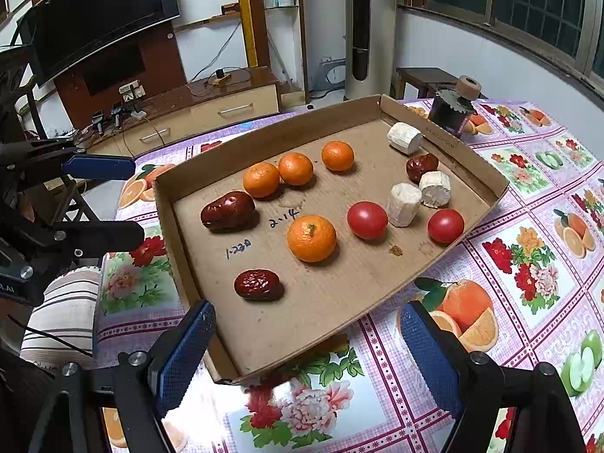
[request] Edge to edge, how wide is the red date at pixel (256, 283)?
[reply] around 22 mm
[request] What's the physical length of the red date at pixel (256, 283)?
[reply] around 34 mm
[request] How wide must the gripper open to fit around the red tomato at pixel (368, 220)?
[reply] around 32 mm
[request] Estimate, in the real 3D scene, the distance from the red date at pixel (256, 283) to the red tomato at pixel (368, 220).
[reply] around 96 mm
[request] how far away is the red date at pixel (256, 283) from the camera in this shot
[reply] around 182 mm
